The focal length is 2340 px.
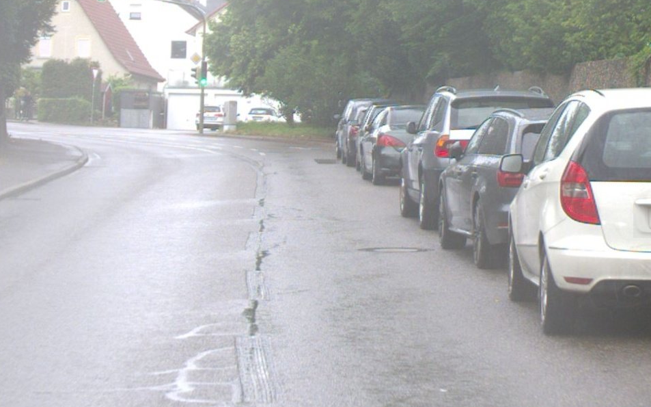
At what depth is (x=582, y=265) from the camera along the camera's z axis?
48.2ft

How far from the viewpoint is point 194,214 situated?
96.6 feet

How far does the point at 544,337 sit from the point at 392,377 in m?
2.40

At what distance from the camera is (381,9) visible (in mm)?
74460

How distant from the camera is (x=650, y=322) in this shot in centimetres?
1627

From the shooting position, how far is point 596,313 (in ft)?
48.5

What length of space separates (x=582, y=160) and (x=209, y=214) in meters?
14.8

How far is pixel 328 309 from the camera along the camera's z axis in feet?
54.0

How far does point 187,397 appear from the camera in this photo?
1188cm

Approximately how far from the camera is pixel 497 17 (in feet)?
199

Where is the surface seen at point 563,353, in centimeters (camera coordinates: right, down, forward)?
(146, 92, 1452)

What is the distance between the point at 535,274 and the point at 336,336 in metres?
3.10

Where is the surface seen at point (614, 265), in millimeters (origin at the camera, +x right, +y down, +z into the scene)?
(1797, 381, 14623)

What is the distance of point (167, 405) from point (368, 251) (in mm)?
11759

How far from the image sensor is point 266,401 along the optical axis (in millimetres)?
11775

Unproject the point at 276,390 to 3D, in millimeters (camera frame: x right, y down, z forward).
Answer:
(-259, 968, 12286)

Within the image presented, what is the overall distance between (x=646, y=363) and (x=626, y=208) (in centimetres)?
97
